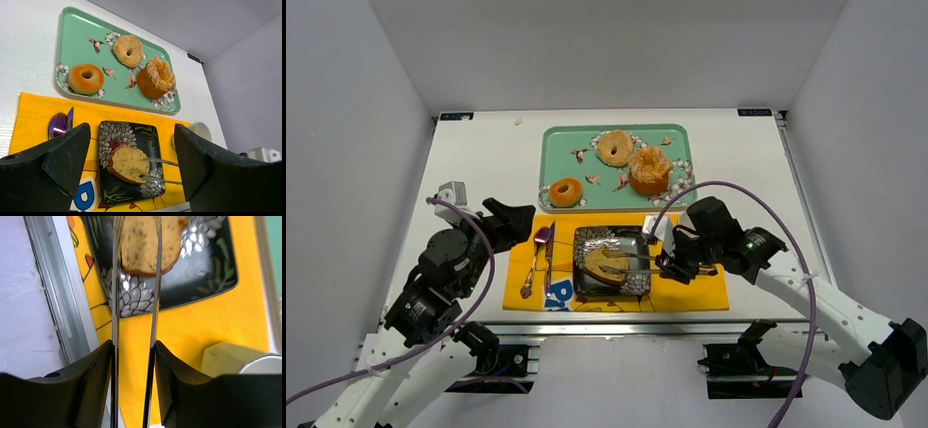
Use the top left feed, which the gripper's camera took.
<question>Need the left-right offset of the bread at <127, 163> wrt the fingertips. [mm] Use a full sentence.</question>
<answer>I need to move sideways to line up with the bread at <127, 163>, and the move is 19mm to the left.</answer>
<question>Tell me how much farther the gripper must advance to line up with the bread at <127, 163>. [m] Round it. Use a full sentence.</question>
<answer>The bread at <127, 163> lies ahead of the gripper tips, along the gripper axis, by 0.08m.</answer>
